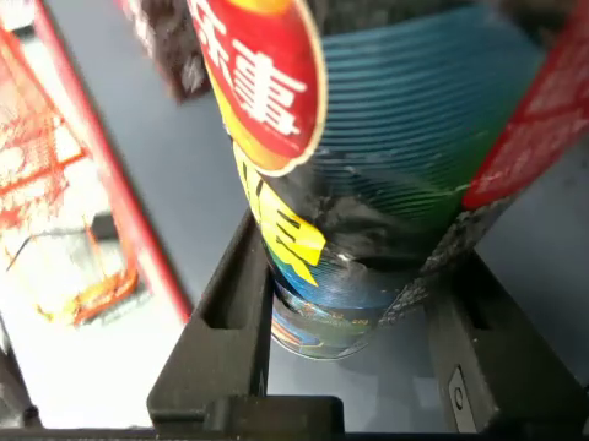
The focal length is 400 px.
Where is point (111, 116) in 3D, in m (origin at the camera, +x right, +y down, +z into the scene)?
(-0.187, -0.107, 0.423)

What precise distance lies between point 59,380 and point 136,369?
212mm

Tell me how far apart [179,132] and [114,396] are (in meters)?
0.947

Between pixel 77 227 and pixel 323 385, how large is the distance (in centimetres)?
133.0

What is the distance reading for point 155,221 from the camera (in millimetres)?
345

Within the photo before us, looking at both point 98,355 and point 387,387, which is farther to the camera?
point 98,355

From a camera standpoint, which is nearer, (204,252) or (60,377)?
(204,252)

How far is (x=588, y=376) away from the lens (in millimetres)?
256

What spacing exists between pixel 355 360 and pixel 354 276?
21.4 centimetres

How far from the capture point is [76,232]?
1358 millimetres

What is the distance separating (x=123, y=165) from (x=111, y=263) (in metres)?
1.008

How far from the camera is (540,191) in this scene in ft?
1.088

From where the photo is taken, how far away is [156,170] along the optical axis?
37.7cm

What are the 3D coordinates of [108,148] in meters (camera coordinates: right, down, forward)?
(-0.178, -0.069, 0.398)

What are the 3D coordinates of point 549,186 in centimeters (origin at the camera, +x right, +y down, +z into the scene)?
(21.7, -2.9, 32.9)

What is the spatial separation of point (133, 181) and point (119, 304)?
96.2cm

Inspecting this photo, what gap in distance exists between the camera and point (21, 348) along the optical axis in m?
1.173

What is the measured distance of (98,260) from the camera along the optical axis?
129.4 centimetres

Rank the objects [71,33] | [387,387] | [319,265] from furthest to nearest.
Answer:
[71,33] > [387,387] > [319,265]

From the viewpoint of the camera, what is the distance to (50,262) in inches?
51.43

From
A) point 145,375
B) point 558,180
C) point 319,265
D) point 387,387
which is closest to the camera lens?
point 319,265

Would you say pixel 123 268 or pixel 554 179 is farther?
pixel 123 268

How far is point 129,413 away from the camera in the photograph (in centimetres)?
105.6
